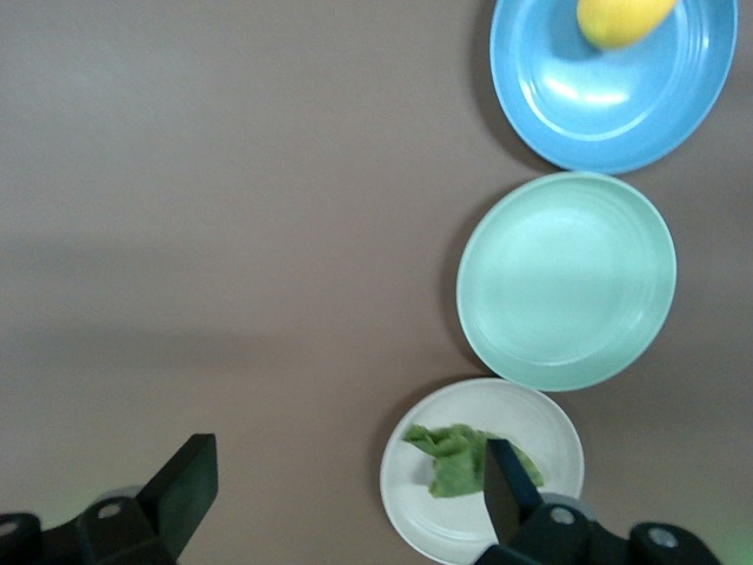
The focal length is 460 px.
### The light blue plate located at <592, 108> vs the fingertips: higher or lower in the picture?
higher

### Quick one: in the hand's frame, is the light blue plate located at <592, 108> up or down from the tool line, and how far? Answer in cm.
up by 19.4 cm

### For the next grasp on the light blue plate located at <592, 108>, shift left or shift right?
right

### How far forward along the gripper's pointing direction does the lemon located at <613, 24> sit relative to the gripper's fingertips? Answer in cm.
19.0 cm

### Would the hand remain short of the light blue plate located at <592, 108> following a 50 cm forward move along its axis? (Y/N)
N

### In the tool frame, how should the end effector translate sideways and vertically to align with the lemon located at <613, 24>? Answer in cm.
right by 18.2 cm and up by 24.0 cm

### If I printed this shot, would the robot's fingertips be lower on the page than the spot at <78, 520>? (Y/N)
N

